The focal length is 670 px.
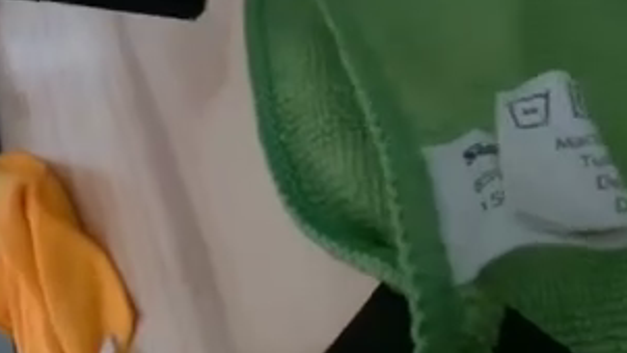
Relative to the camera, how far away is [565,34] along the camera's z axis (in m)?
0.165

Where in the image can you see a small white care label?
(534, 185)

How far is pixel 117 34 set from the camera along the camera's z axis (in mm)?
394

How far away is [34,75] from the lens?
51.3 centimetres

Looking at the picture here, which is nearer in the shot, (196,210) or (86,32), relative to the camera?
(196,210)

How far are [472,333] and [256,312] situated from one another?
0.225 meters

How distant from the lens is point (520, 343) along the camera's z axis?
7.6 centimetres

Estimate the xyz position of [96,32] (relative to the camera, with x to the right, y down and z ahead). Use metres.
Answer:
(-0.129, -0.086, 0.418)

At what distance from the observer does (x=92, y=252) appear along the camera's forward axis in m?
0.433

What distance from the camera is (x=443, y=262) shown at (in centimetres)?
9.8

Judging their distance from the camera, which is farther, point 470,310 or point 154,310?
point 154,310

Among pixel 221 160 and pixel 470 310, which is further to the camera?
pixel 221 160

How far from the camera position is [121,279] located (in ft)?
1.352

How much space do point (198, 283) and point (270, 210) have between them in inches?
3.07

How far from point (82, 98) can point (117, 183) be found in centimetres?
7.2

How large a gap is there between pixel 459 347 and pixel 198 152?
262 millimetres

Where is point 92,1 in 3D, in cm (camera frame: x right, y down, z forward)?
(-5.1, -4.1, 16.4)

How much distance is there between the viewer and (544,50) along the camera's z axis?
16.6 centimetres
